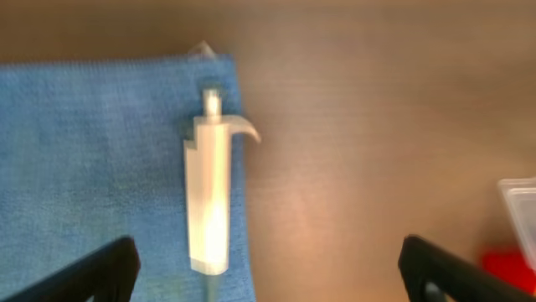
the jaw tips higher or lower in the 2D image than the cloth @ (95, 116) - lower
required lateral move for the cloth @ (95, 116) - left
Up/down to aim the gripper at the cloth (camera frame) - up
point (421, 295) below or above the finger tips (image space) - below
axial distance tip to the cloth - 108 millimetres
